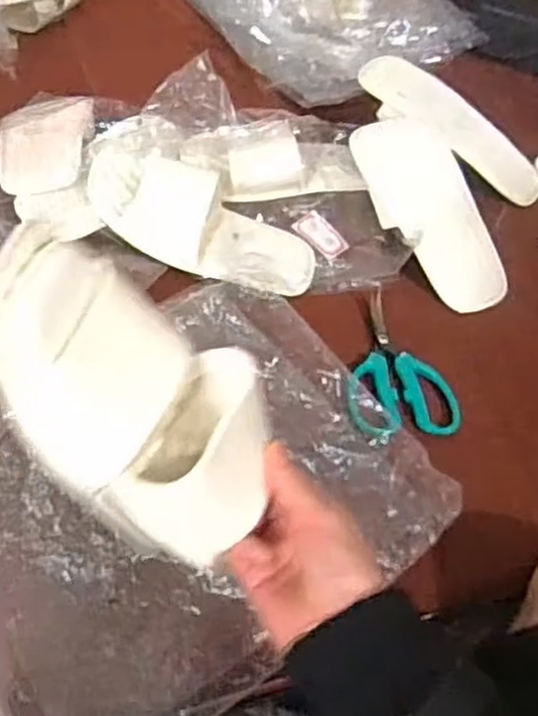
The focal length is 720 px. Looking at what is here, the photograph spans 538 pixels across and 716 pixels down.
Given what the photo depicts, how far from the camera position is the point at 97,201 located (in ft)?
2.18

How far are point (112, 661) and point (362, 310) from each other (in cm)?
38.9

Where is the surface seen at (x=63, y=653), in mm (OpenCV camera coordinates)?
(-137, 194, 473)

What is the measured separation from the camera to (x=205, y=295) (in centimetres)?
65.7

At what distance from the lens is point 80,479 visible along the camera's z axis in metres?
0.37

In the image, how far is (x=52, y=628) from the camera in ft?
1.56

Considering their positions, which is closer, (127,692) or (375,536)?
(127,692)

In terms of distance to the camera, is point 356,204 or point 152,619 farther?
point 356,204

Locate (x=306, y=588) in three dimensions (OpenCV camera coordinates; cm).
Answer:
(1.7, 12.1, 39.6)

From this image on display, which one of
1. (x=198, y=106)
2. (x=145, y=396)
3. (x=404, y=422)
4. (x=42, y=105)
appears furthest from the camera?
(x=42, y=105)

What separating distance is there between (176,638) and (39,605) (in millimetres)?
95

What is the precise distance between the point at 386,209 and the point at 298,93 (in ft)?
0.77

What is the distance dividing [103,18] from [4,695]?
0.83 m

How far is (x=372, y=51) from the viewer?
0.96 m

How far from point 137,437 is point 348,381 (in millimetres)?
290

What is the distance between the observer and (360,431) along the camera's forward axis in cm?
61.9

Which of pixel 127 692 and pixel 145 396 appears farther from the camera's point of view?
pixel 127 692

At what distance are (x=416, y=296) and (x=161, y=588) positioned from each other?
38.1cm

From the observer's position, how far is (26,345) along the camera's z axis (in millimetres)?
321

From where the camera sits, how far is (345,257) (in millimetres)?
753

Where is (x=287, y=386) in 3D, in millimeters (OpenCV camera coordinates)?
(12, 23, 634)

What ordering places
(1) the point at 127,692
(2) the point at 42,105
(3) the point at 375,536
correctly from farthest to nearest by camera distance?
(2) the point at 42,105 → (3) the point at 375,536 → (1) the point at 127,692

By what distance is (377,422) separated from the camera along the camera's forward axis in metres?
0.63
